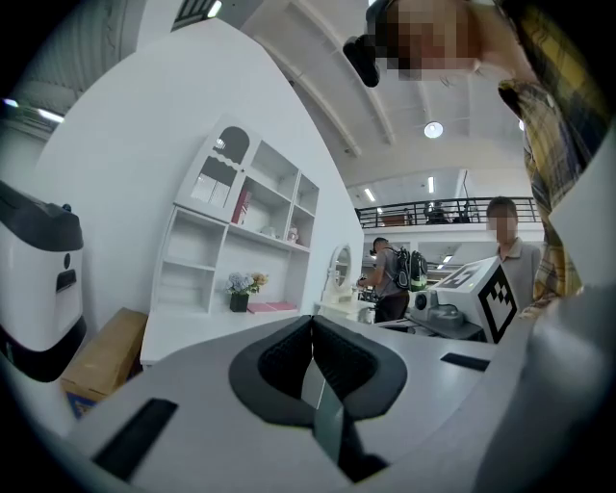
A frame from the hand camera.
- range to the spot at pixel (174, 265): 0.67 m
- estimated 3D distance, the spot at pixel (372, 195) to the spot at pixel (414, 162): 2.17 m
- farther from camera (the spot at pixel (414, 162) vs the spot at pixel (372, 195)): the spot at pixel (372, 195)
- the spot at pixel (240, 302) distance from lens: 0.82 m
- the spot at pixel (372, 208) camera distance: 5.12 m
